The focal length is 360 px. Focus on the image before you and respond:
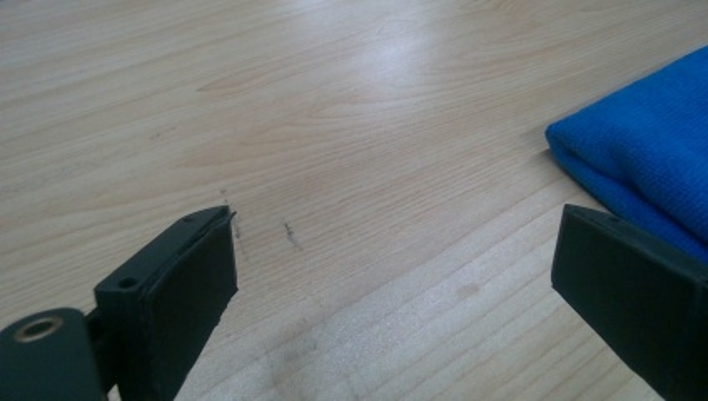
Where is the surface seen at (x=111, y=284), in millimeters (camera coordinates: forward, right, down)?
(60, -41, 14)

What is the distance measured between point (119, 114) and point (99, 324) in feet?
0.61

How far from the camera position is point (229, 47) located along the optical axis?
0.793 feet

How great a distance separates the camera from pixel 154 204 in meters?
0.17

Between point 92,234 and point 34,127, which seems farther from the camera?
point 34,127

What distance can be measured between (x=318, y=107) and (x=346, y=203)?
6.8 cm

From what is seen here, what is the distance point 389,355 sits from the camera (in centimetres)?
13.2

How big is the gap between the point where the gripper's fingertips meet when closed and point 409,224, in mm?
52

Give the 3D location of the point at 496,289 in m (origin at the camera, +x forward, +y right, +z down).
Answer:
(0.146, 0.057, 0.036)

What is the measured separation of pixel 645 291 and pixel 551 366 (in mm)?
76

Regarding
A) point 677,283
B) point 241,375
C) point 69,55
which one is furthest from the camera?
point 69,55

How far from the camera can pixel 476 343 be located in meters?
0.13

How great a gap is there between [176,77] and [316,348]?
7.35 inches

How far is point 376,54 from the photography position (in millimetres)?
236

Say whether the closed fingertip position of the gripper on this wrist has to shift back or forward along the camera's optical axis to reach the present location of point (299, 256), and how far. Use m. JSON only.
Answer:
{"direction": "forward", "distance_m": 0.042}

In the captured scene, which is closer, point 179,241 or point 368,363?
point 179,241

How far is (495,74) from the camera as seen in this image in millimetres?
223

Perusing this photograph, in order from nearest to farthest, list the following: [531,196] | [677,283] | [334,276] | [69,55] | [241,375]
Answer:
1. [677,283]
2. [241,375]
3. [334,276]
4. [531,196]
5. [69,55]

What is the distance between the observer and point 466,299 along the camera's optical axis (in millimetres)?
144

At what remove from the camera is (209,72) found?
22.7 centimetres

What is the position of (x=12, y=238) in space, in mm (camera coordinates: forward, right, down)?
(161, -153, 17)

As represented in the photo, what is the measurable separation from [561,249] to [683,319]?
0.03 m

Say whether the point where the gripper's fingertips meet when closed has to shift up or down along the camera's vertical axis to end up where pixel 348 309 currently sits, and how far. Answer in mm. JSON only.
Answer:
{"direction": "down", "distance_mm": 35}

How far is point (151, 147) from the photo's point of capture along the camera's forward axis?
0.19 meters

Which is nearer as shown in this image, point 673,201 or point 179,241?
point 179,241

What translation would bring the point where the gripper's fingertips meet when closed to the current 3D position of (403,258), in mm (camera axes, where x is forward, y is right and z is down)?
(41, 11, 17)

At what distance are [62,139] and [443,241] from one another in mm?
207
